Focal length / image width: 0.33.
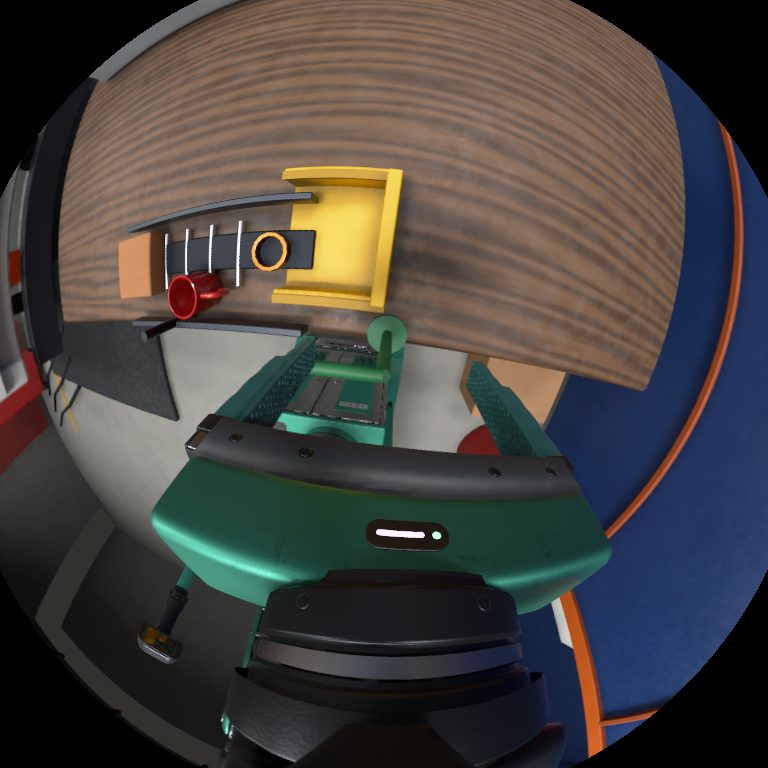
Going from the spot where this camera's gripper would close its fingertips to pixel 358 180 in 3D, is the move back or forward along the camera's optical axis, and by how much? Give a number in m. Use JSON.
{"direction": "forward", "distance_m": 0.087}

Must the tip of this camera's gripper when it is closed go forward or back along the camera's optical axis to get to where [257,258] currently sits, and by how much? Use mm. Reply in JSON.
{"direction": "forward", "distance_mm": 158}

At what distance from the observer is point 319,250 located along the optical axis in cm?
38.1

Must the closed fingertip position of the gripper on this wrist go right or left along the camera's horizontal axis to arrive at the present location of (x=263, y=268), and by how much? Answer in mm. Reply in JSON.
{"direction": "left", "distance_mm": 210}

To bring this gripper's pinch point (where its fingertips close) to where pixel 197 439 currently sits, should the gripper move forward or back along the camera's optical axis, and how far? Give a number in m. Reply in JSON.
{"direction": "back", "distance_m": 0.129}

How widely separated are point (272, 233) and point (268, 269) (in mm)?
62

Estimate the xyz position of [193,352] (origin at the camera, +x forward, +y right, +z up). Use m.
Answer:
(1.403, -1.292, 0.214)

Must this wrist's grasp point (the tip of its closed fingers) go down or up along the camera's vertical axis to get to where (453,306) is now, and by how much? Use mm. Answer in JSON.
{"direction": "up", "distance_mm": 118}

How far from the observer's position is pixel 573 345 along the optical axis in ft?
1.44

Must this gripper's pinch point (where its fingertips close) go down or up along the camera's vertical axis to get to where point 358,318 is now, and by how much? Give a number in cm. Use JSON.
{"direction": "up", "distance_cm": 9.8}

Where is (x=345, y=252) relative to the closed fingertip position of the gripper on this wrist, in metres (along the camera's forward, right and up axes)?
(0.175, -0.071, 0.199)

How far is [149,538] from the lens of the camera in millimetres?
3753

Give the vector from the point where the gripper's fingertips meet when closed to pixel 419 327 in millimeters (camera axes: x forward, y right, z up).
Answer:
(237, 55, 82)

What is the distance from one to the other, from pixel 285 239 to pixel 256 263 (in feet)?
0.21

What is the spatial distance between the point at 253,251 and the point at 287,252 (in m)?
0.06

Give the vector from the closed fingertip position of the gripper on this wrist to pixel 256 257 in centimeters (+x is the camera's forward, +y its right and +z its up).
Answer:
(15.5, -22.4, 19.7)

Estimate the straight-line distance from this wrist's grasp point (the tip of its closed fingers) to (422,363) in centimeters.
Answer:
119.9

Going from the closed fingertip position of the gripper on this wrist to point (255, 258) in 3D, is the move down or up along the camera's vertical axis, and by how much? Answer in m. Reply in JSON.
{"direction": "up", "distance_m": 0.194}

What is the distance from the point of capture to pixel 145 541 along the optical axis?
408.1cm

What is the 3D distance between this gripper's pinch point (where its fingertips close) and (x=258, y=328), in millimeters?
303
